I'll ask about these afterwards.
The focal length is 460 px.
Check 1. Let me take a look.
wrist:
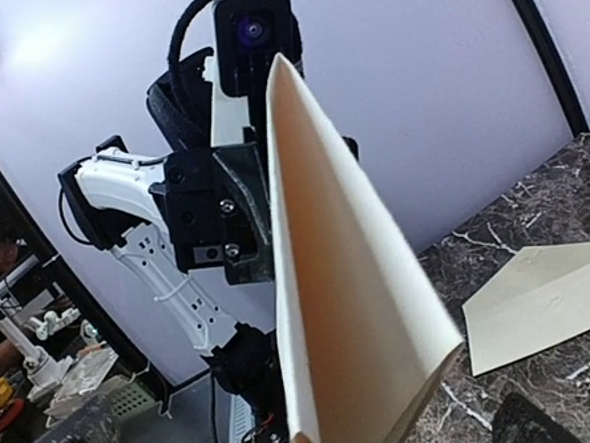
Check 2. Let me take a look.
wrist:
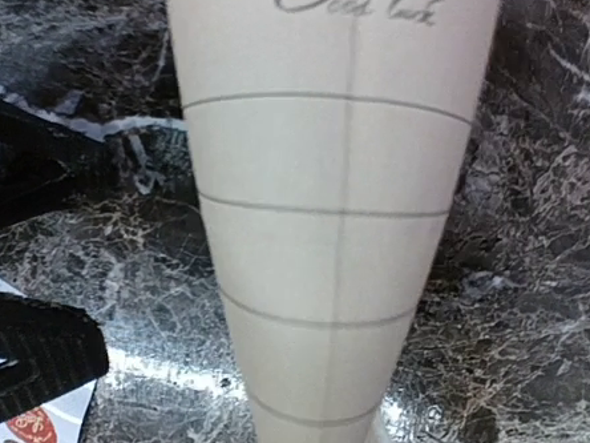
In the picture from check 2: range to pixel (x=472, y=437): 5.7 inches
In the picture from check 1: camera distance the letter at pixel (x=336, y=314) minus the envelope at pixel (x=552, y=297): -16.9 inches
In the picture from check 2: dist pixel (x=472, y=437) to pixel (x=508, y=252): 2.7 inches
